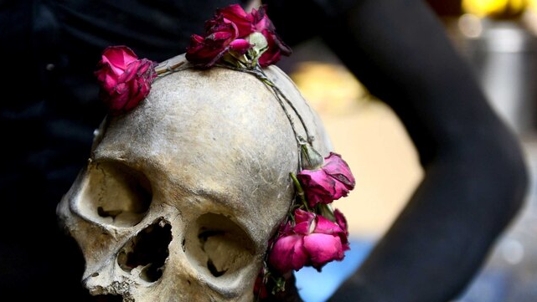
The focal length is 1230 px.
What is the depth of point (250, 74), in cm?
73.9
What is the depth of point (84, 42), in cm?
83.2
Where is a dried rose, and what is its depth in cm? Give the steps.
Pixel: (236, 38)
Opposite edges: (188, 46), (276, 33)
Size in the image = sqrt((276 - 188)^2 + (46 - 33)^2) = 89 px
True size ≈ 5.3 cm
Depth = focal length * true size / size in the image = 1230 * 5.3 / 89 = 73.2 cm
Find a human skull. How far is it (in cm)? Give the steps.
Pixel: (189, 193)
Opposite edges: (119, 294), (275, 68)
Size in the image = sqrt((275 - 119)^2 + (294 - 68)^2) = 275 px
True size ≈ 16.3 cm
Depth = focal length * true size / size in the image = 1230 * 16.3 / 275 = 72.9 cm
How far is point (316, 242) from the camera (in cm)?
70.8
